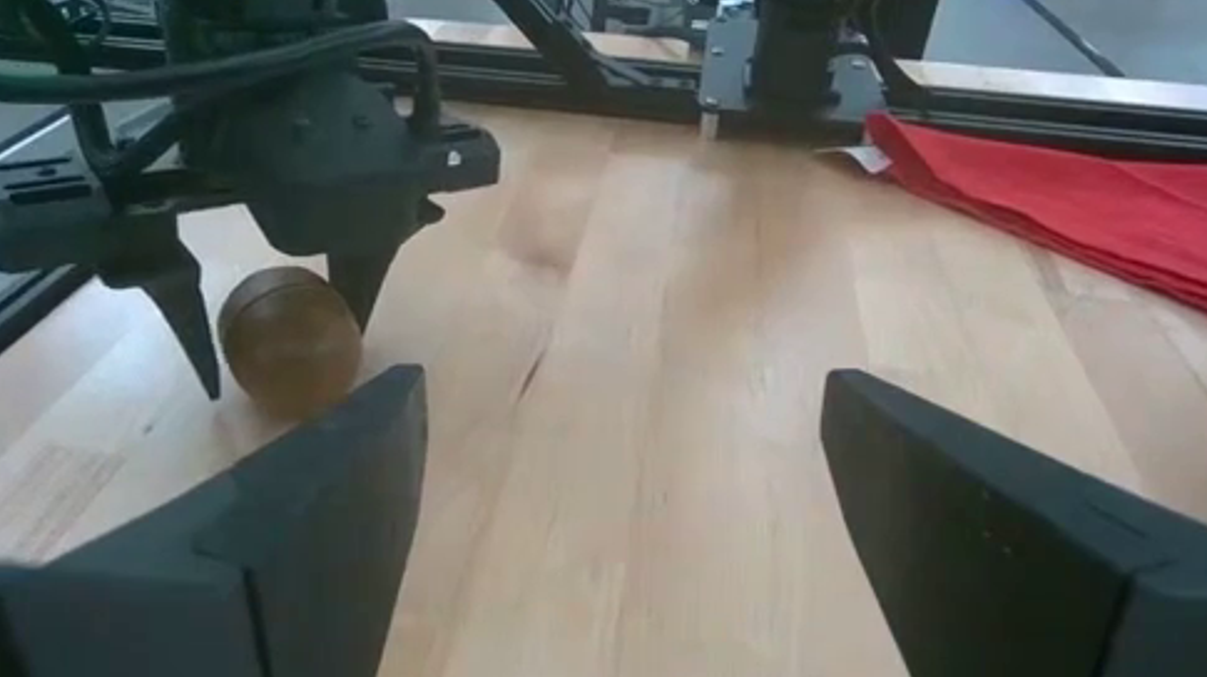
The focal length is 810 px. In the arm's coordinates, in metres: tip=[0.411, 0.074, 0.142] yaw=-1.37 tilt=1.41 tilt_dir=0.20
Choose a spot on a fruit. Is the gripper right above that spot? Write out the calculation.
Fruit: at (289, 334)
Where the gripper would land: below the picture
Gap right in the picture ≈ -0.103 m
Gap up in the picture ≈ 0.165 m
Picture right, in the arm's axes = (cos(yaw), sin(yaw)) = (cos(-1.37), sin(-1.37)) = (0.199, -0.980)
Picture up, in the arm's axes = (-sin(yaw), cos(yaw)) = (0.980, 0.199)
Move = gap right × picture right + gap up × picture up = -0.103 × (0.199, -0.980) + 0.165 × (0.980, 0.199) = (0.141, 0.134) m
New position = tip + move = (0.411, 0.074) + (0.141, 0.134) = (0.552, 0.208) m
Length of the move = √(0.141² + 0.134²) = 0.195 m
Lined up (within 0.02 m)? 0.195 ≥ 0.02, so no
